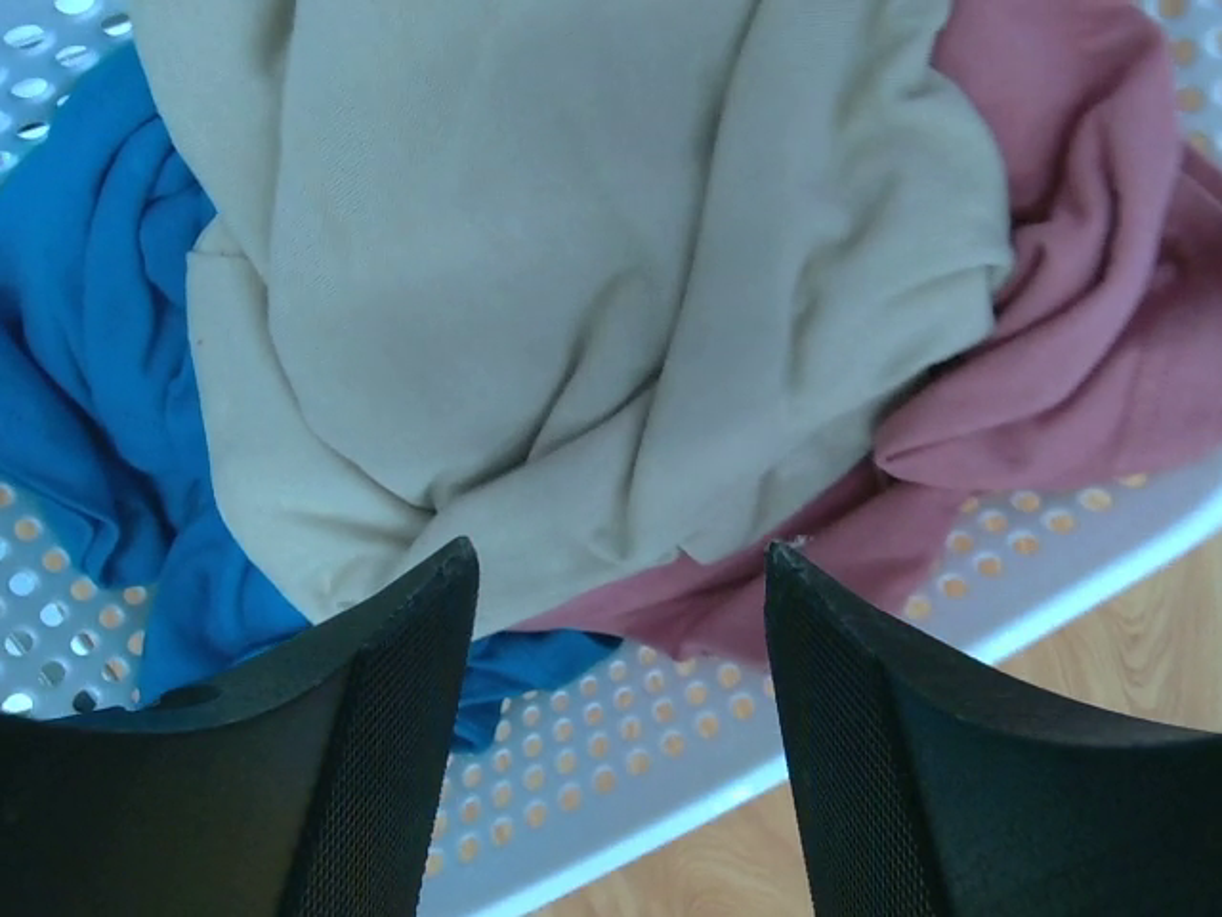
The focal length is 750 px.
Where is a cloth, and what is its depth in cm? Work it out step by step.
Location: (566, 285)
Edge pixels: (189, 317), (991, 317)
Span in pixels = 991 − 189 = 802 px
Physical span ≈ 18.1 cm
Depth = focal length × physical span ÷ span in pixels = 750 × 18.1 ÷ 802 = 16.9 cm
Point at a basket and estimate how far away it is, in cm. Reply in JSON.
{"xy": [608, 765], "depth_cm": 22.0}
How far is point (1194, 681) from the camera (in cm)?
33.0
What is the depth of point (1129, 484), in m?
0.199
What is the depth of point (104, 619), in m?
0.215
